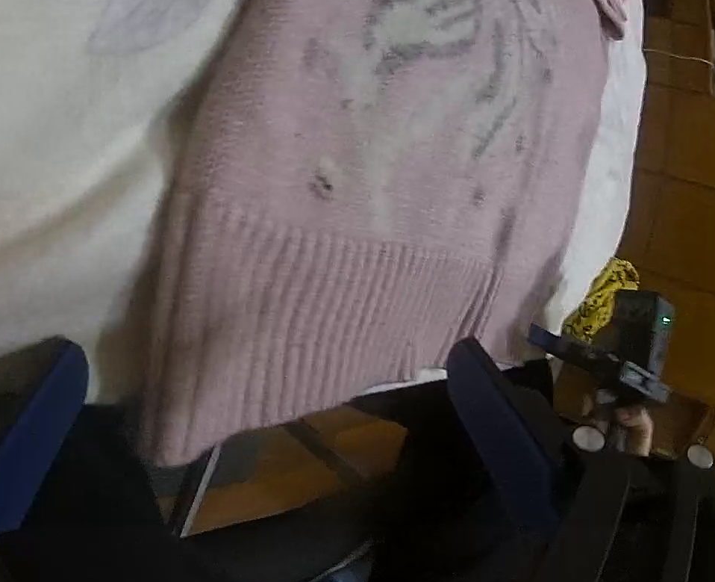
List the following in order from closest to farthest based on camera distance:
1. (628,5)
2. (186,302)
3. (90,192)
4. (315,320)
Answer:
(90,192) → (186,302) → (315,320) → (628,5)

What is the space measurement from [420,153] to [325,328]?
0.078 meters

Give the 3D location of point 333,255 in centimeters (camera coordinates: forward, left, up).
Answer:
(15.1, 0.8, 1.2)

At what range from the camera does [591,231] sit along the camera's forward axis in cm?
54.5

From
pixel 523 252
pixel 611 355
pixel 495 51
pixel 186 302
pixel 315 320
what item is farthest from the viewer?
pixel 611 355

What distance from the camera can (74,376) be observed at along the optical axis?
9.2 cm

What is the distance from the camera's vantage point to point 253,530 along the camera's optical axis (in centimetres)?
34.8

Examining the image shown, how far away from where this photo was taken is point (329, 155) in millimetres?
134

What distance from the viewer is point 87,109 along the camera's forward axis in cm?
7.8

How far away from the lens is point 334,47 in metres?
0.119

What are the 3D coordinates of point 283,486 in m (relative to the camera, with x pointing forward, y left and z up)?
(1.217, 0.185, -0.563)

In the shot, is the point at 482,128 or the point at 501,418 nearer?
the point at 501,418

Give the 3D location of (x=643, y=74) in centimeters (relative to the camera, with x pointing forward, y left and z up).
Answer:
(74.3, -62.6, 40.5)

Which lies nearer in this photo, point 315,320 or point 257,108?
point 257,108

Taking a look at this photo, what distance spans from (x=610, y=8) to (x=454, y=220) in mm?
411

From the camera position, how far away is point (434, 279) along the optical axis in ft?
0.735

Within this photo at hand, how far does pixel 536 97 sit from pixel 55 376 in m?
0.298

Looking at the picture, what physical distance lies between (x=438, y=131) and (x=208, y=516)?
1.176m

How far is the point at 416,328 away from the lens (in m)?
0.227

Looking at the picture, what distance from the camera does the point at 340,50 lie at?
12.2cm

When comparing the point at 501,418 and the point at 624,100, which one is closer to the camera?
the point at 501,418

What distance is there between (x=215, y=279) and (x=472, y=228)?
0.534ft

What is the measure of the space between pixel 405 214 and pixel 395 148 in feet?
0.097
